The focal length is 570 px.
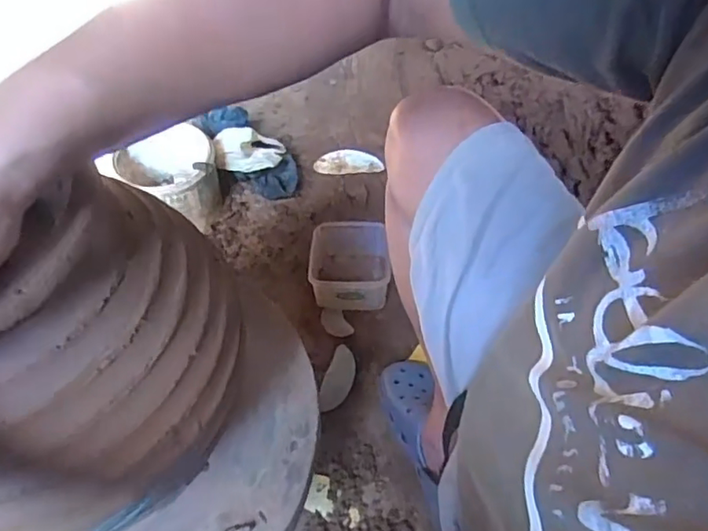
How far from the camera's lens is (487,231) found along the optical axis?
1.811 feet

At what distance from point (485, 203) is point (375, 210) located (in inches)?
22.07

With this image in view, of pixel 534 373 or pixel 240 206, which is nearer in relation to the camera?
pixel 534 373

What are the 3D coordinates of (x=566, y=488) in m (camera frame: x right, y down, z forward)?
(0.097, 0.102, 0.261)

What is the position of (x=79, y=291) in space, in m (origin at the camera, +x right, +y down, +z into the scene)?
(-0.160, 0.015, 0.329)

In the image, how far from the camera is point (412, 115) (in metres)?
0.590

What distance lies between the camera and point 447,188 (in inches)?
21.58

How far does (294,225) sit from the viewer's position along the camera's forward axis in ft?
3.508

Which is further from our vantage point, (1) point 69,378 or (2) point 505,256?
(2) point 505,256

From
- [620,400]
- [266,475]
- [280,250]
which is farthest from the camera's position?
[280,250]

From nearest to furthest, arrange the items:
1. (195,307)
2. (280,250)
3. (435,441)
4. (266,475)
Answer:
(195,307) < (266,475) < (435,441) < (280,250)

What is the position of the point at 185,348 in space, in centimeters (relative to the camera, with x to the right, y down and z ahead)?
(-11.3, 5.6, 38.2)

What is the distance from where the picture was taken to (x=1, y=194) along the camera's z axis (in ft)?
0.834

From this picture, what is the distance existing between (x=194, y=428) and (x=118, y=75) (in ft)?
0.779

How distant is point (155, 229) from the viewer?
0.382 meters

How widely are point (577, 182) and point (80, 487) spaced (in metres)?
0.922

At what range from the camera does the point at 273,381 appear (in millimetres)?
590

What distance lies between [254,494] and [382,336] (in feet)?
1.399

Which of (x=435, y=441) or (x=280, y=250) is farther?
(x=280, y=250)

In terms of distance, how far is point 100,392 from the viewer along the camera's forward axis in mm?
338

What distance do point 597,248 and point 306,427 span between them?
37.5 centimetres

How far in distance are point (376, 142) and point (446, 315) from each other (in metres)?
0.734

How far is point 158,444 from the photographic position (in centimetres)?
37.0
